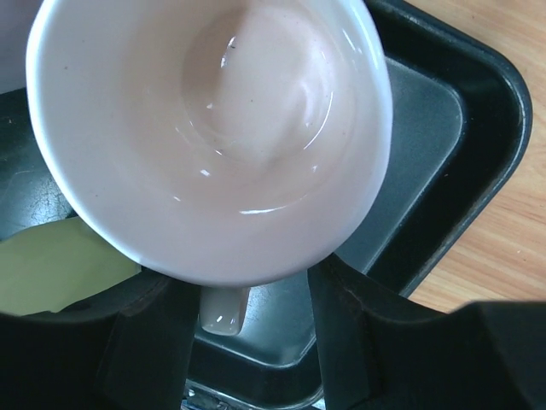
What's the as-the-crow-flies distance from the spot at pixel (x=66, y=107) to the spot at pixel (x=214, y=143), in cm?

5.6

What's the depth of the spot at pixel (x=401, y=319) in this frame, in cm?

6.3

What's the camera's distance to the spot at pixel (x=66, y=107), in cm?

9.2

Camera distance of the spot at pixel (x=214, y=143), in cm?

13.6

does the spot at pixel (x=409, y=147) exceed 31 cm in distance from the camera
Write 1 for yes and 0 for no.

0

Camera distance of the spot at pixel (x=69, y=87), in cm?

9.1

